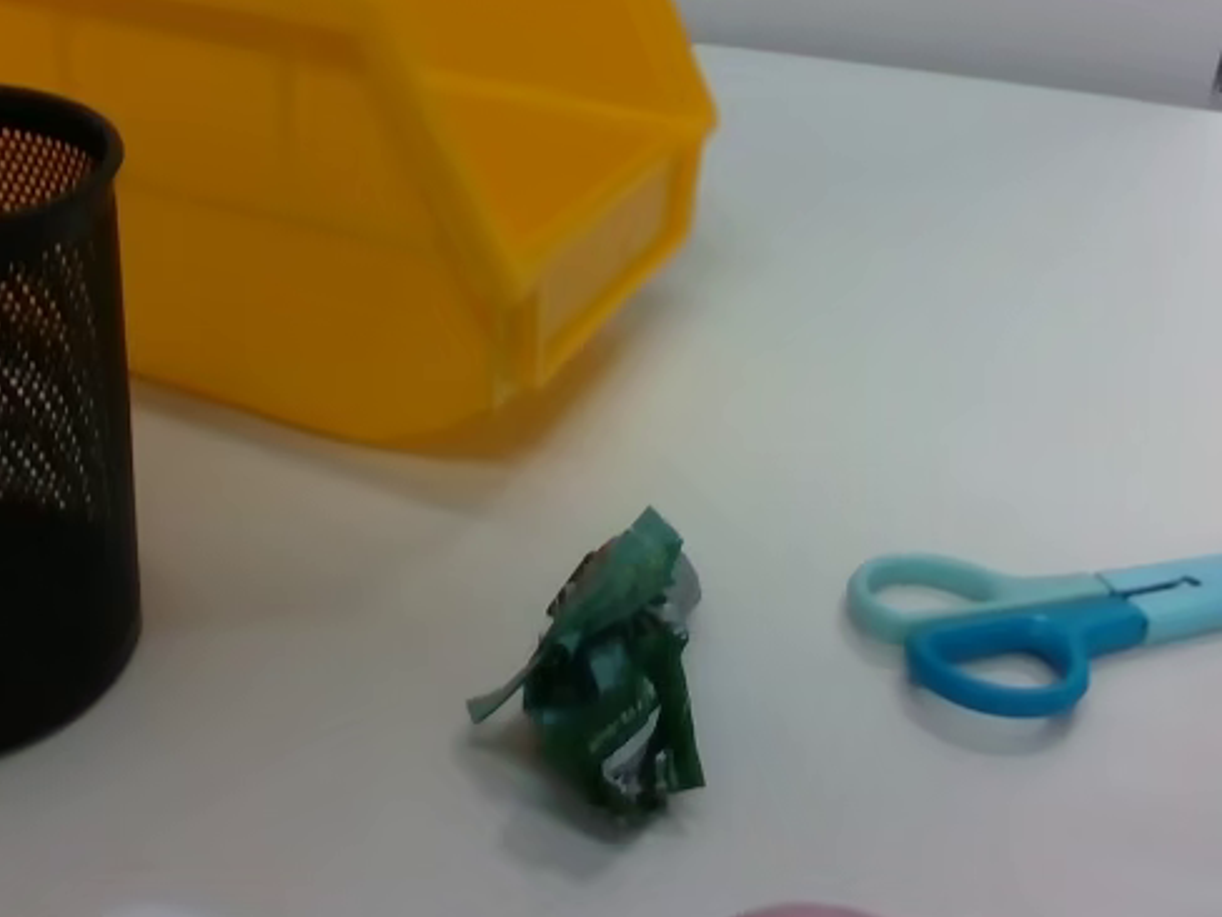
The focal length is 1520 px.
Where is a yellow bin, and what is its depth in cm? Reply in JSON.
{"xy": [401, 88], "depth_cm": 31.6}
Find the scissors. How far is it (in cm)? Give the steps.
Pixel: (1057, 617)
Endpoints: (870, 635), (1198, 635)
Size in pixels = 1198 - 870 = 328 px
Real size: about 6.9 cm
Depth = focal length * real size / size in pixels = 1520 * 6.9 / 328 = 32.0 cm
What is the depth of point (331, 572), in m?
0.332
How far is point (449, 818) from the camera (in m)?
0.268
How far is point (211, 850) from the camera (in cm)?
25.9
